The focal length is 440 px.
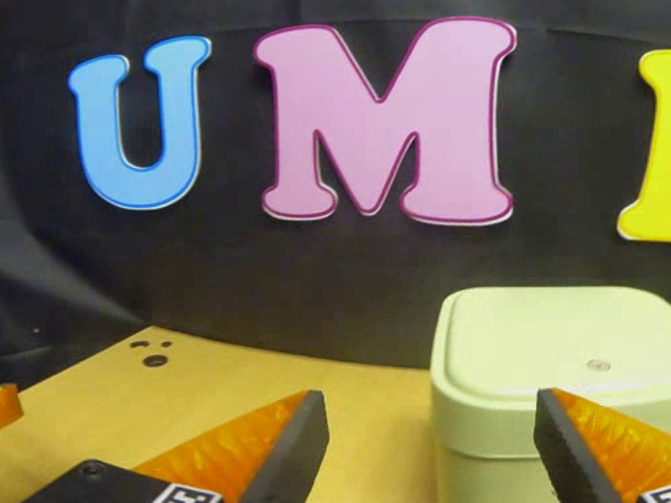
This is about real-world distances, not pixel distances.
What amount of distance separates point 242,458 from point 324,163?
51.2 cm

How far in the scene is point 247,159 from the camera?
60.8cm

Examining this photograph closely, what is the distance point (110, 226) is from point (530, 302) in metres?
0.74

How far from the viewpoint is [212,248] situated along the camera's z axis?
2.332ft

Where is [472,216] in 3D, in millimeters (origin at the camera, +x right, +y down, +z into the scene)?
(180, -51, 542)

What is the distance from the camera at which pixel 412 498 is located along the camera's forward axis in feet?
1.45

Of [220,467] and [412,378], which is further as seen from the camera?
[412,378]

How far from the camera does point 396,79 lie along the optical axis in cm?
49.5

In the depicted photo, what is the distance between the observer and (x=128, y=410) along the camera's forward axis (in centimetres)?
63.9

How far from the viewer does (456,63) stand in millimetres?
463

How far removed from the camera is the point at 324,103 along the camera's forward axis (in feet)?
1.76

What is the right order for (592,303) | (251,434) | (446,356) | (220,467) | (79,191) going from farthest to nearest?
(79,191) > (592,303) > (446,356) > (251,434) > (220,467)

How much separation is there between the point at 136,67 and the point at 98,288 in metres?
0.58

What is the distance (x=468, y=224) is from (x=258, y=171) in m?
0.31

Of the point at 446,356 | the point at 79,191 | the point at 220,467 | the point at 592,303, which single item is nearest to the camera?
the point at 220,467

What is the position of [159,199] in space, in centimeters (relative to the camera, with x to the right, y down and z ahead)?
(-30.1, -9.1, 67.7)

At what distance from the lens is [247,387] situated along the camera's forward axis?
0.73 meters

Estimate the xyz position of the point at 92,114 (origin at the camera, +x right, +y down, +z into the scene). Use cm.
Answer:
(-43.3, -24.5, 61.6)

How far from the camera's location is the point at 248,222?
659 mm

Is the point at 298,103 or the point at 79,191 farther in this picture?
the point at 79,191

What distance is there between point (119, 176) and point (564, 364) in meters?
0.72

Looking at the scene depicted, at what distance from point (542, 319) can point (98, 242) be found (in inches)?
31.57

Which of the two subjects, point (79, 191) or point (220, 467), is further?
point (79, 191)
